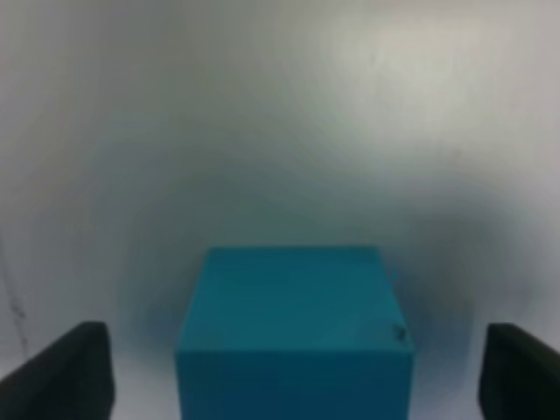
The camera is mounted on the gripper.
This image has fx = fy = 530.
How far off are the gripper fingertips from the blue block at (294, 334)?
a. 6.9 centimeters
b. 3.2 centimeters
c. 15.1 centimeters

b.

